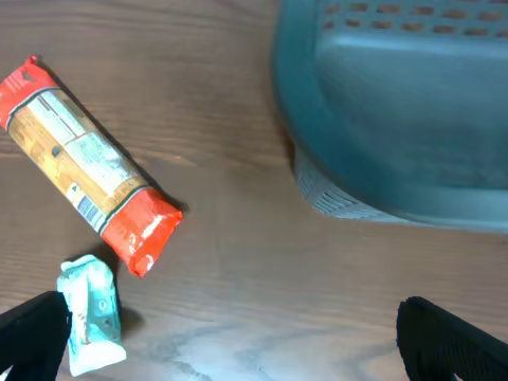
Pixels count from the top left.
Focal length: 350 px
[request] Suppose the image is cut down the middle and the two halves trade places. Would the red-ended packet @ (126,211) then sit in the left-hand half?
A) no B) yes
[reply] A
[request] If the screen darkens row by row starting at the top, which of the teal pack or the red-ended packet @ (126,211) goes dark first?
A) the red-ended packet B) the teal pack
[reply] A
[request] Would pushing the teal pack toward the gripper mean moving it rightward in the camera's view?
A) no B) yes
[reply] B
[request] If I tell the robot to shift its gripper rightward in the camera frame, will that help it reach the teal pack?
A) yes B) no
[reply] B
